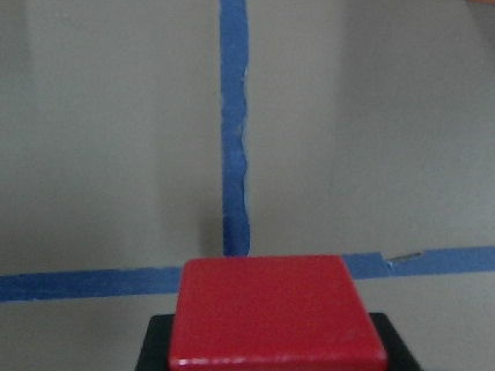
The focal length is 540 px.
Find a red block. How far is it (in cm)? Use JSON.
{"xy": [276, 346], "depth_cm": 12.9}
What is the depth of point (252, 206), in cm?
19.1
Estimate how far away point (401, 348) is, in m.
0.133
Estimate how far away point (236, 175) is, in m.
0.189
